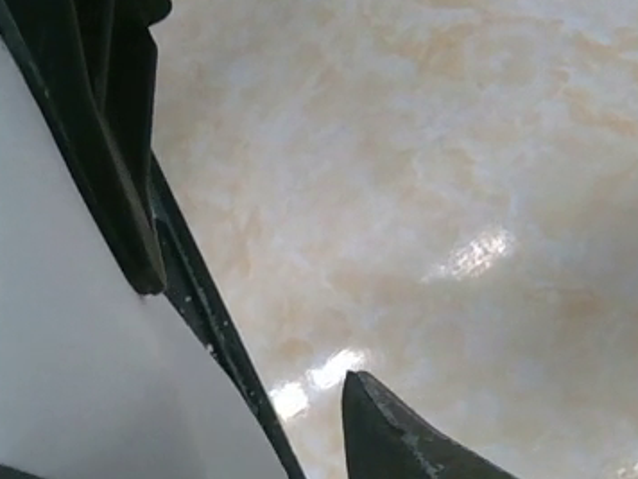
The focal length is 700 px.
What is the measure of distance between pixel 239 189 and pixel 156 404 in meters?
0.40

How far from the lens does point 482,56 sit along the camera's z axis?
44.9 centimetres

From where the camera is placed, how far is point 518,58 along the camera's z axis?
43.7 cm

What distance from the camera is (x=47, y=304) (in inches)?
4.14

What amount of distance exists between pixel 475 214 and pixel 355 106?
123 mm

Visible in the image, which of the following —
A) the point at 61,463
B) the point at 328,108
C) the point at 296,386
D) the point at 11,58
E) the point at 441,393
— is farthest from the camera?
the point at 328,108

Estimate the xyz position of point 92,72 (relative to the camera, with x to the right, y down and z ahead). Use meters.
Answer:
(-0.049, -0.036, 0.150)

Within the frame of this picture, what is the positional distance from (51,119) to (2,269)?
0.138 feet

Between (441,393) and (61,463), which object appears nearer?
(61,463)

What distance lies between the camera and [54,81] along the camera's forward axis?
132 mm

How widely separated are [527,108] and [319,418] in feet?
0.71

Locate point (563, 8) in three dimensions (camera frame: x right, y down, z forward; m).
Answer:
(0.143, -0.135, 0.435)

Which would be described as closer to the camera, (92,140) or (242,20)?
(92,140)

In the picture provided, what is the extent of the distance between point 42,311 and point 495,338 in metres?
0.31

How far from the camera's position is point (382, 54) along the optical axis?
0.49 metres

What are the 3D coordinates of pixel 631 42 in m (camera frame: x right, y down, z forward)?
(0.170, -0.107, 0.405)

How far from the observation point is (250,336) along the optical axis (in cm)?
45.7

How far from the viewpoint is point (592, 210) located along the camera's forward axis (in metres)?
0.38

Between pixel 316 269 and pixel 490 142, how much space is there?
12.9 cm

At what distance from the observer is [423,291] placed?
409 millimetres

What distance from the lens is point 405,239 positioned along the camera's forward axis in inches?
16.83

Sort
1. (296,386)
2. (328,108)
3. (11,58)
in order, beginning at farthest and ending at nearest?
(328,108), (296,386), (11,58)

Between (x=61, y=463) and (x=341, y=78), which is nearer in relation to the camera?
(x=61, y=463)
